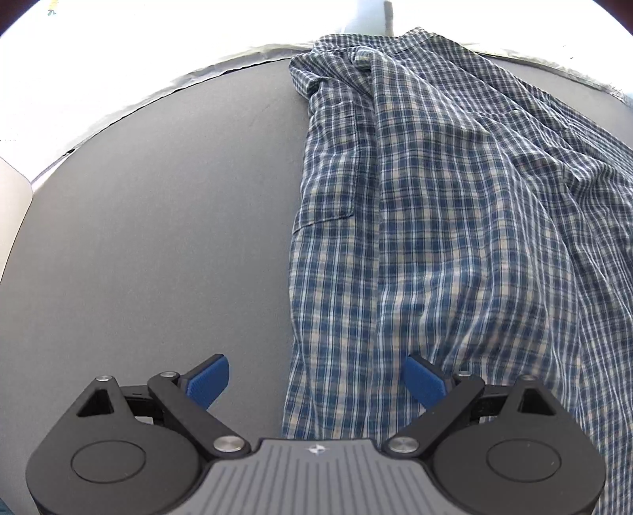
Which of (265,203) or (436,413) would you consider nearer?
(436,413)

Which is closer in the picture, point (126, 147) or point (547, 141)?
point (547, 141)

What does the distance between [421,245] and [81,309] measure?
315 mm

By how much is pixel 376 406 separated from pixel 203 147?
1.000 feet

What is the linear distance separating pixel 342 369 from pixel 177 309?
136 mm

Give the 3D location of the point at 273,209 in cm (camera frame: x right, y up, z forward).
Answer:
(-3.5, 6.4, 23.3)

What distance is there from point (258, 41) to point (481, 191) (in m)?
0.43

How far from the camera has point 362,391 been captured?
0.527 ft

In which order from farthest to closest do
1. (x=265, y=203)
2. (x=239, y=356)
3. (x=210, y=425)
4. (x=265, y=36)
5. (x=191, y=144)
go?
1. (x=265, y=36)
2. (x=191, y=144)
3. (x=265, y=203)
4. (x=239, y=356)
5. (x=210, y=425)

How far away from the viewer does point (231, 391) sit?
183 mm

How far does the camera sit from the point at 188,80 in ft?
1.25

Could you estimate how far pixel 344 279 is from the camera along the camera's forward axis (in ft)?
0.60

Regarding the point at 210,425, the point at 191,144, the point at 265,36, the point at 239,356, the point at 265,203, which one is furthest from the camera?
the point at 265,36

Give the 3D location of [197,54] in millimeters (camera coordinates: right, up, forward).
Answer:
(-202, 402, 357)

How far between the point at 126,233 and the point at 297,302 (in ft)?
0.69

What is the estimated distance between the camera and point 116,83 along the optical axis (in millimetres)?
360

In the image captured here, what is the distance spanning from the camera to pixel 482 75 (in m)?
0.25

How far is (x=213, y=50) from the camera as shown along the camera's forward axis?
357 mm

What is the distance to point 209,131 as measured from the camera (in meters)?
0.30

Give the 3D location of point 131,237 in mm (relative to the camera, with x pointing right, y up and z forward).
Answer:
(-186, 52, 254)

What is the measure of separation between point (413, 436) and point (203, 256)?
8.26 inches

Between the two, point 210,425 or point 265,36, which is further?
point 265,36

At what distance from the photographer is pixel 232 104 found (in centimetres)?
31.4
